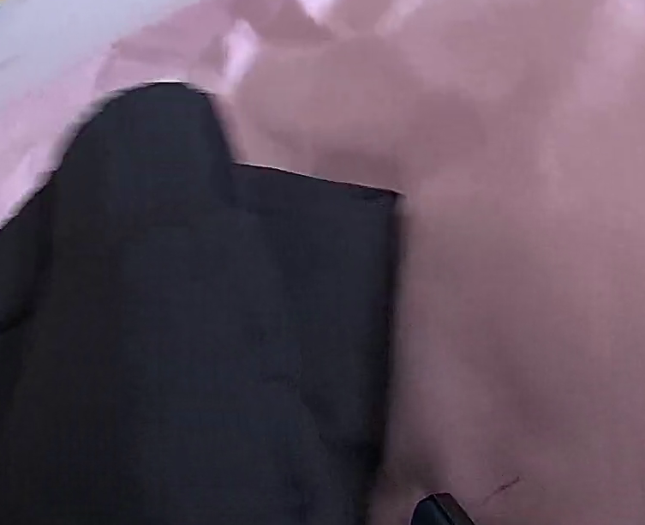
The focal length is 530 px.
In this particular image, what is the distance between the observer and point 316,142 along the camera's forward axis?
0.595 feet

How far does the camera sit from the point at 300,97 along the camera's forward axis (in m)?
0.206

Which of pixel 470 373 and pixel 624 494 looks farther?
pixel 470 373

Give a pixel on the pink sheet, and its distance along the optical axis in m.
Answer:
(629, 307), 0.084 m

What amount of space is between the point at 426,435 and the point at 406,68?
116 mm

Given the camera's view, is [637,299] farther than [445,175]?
No

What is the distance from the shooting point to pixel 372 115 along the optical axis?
0.545 feet

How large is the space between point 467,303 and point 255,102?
16.1 cm

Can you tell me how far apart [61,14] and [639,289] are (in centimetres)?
43.7

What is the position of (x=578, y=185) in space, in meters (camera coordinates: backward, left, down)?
(-0.102, -0.055, -0.018)

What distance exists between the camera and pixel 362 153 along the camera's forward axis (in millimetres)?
161

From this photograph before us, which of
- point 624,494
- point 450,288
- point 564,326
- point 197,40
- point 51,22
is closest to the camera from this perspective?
point 624,494

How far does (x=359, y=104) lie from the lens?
0.175m

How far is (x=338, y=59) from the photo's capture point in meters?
0.197

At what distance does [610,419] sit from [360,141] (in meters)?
0.113

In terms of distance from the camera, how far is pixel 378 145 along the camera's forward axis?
158 millimetres

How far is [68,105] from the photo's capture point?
317 mm

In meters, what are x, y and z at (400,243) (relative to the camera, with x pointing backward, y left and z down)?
(-0.134, -0.020, -0.005)
